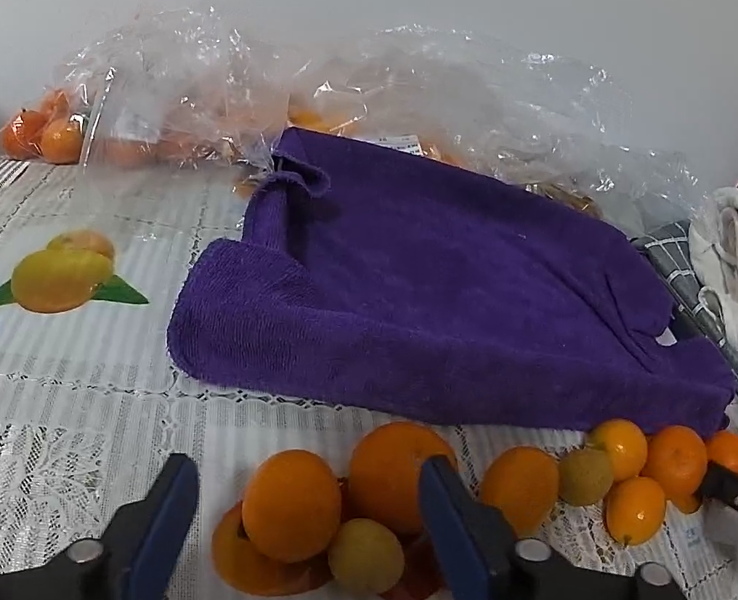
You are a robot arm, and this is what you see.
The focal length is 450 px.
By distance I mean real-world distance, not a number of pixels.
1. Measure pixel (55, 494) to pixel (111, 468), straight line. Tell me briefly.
I'd say 2.3 cm.
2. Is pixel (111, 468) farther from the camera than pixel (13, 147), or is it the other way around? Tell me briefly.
My answer is pixel (13, 147).
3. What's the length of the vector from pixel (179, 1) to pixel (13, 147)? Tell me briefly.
I get 19.5 cm.
